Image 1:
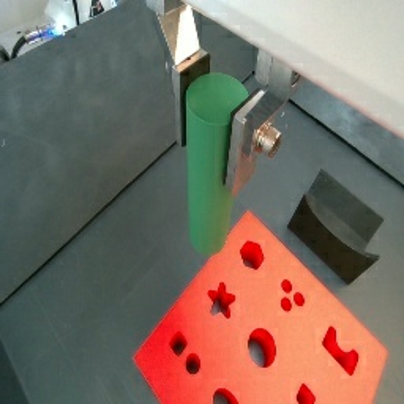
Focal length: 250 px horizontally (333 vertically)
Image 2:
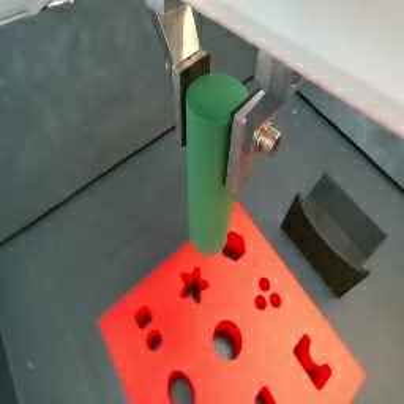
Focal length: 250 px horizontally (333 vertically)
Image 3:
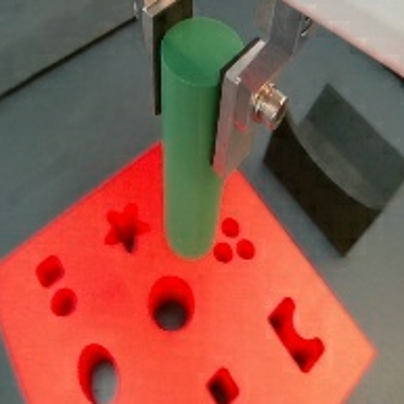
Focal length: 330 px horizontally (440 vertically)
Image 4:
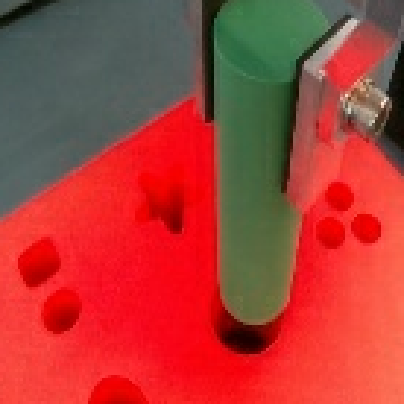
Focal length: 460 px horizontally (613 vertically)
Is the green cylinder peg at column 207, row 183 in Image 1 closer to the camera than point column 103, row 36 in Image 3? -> yes
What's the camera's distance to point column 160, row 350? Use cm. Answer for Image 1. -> approximately 29.8 cm
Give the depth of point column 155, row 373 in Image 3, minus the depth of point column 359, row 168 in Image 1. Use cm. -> -26.7 cm
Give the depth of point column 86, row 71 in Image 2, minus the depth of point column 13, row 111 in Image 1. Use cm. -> 6.2 cm
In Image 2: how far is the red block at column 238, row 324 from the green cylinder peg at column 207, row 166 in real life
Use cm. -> approximately 21.6 cm
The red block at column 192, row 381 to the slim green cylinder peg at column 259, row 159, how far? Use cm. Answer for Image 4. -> approximately 9.9 cm
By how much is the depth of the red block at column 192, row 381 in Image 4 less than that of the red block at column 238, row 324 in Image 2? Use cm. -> 10.3 cm
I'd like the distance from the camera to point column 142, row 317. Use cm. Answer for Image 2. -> approximately 32.3 cm
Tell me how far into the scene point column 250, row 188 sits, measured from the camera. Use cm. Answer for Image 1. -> approximately 47.1 cm
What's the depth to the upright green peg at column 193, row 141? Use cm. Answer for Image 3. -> approximately 13.5 cm
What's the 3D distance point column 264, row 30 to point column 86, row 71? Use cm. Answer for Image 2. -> approximately 41.6 cm
